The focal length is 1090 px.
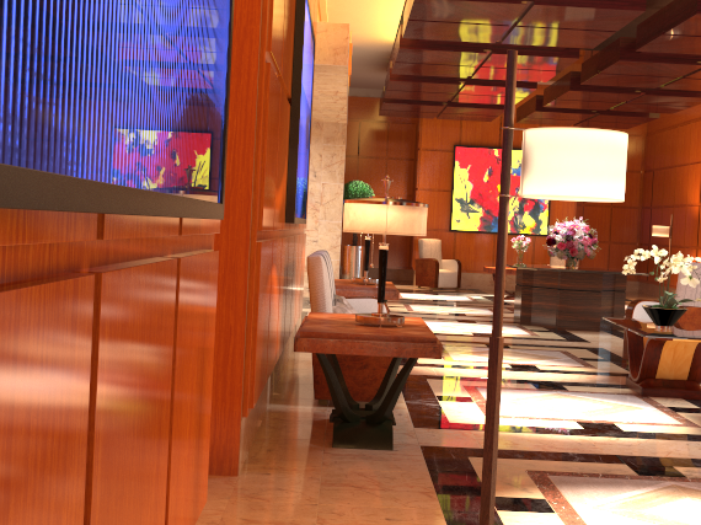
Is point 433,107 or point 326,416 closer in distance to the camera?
point 326,416

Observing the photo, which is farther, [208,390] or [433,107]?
[433,107]

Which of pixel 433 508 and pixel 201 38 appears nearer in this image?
pixel 201 38

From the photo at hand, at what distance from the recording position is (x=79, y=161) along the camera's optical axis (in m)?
1.29

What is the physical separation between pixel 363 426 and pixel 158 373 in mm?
3526

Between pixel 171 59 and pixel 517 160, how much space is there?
20245 millimetres

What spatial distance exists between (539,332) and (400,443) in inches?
287

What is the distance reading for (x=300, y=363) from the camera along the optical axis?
348 inches

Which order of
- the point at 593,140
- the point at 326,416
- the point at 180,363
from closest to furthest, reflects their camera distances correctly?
the point at 180,363 < the point at 593,140 < the point at 326,416

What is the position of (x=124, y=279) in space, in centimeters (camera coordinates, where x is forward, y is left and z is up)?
(186, 38, -3)

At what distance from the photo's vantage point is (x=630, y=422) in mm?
6774

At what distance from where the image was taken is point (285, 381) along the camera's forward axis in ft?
25.5

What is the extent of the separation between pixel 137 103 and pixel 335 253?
15.5 metres

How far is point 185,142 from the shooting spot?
211cm

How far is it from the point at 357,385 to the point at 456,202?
15.3 m

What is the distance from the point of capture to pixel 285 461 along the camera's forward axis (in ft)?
17.0

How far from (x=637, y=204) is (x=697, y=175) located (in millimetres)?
3784

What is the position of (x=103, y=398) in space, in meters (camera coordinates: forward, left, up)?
(1.74, 0.39, -0.22)

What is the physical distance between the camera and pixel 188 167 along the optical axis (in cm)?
218

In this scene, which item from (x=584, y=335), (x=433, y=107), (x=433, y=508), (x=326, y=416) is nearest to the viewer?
(x=433, y=508)

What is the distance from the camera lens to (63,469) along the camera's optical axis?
4.94 ft

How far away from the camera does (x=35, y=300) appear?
1322 mm

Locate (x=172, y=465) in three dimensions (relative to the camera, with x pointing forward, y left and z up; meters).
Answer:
(2.53, 0.41, -0.47)
